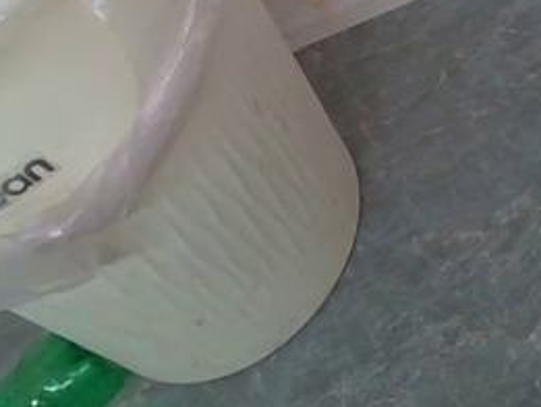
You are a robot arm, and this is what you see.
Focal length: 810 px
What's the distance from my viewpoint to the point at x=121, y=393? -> Approximately 22.1 inches.
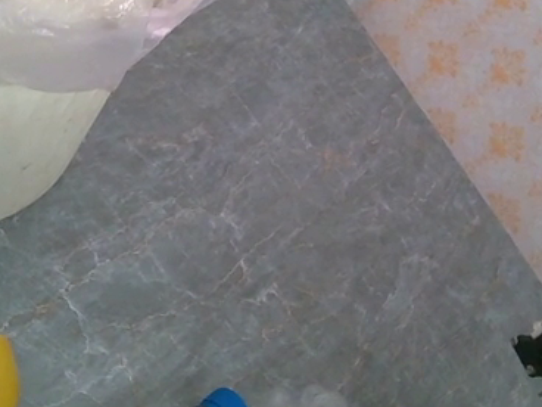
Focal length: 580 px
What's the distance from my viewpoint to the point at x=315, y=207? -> Approximately 21.5 inches.
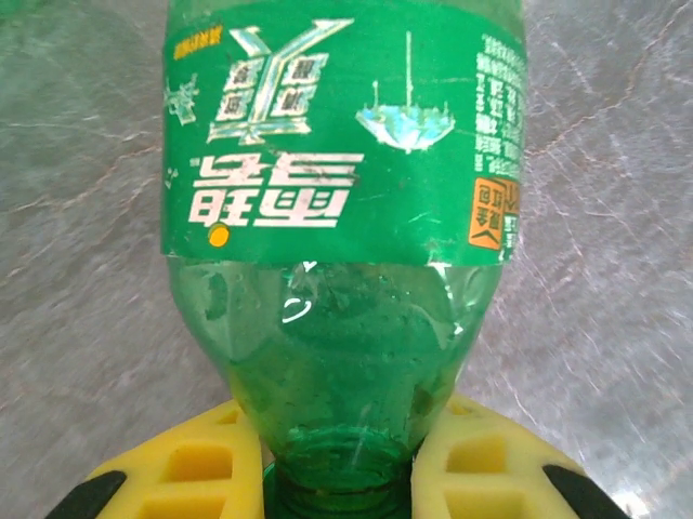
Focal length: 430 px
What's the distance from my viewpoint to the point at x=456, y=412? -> Approximately 3.2 inches.
